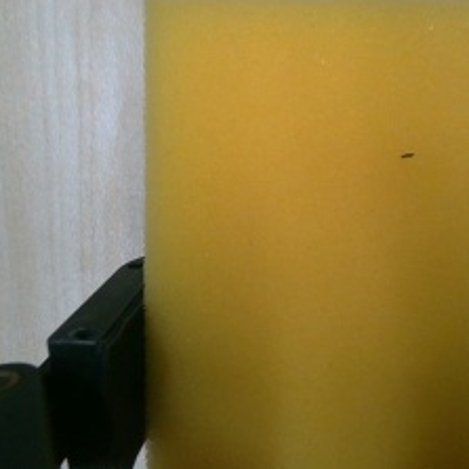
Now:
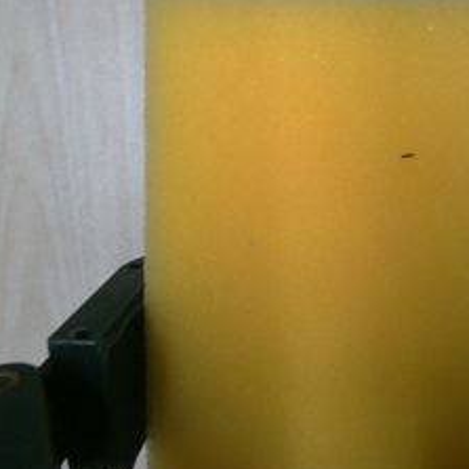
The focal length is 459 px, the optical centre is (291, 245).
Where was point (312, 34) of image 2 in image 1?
moved
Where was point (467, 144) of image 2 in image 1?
moved
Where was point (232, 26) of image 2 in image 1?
moved
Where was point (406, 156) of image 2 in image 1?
moved
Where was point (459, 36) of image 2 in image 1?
moved
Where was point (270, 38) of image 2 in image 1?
moved
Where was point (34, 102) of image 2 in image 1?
out of view
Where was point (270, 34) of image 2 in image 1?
moved
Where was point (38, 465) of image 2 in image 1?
on the gripper
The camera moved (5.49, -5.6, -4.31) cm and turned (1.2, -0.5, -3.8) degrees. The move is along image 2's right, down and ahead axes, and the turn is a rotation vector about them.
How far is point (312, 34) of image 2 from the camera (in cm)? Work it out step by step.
In image 1: it moved, so can't triangulate
Estimated depth ~ 6.4 cm
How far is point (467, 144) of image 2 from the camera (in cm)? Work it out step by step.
In image 1: it moved, so can't triangulate
Estimated depth ~ 6.4 cm
